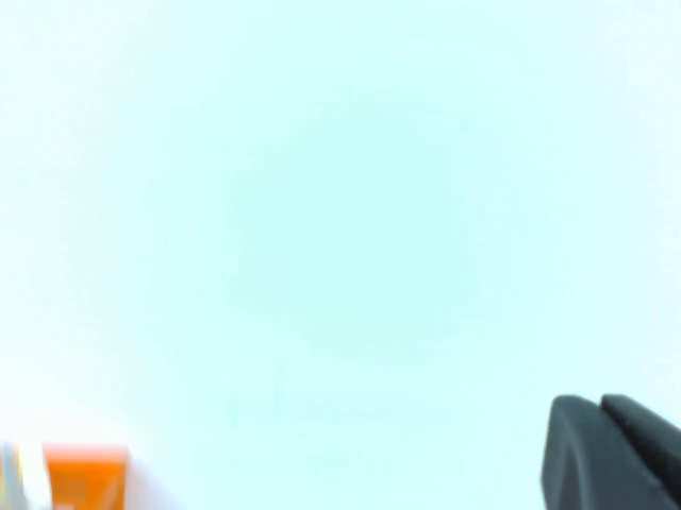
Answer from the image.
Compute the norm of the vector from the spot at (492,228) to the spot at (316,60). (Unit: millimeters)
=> 224
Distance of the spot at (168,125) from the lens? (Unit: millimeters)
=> 591
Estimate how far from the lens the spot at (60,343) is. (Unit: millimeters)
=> 621
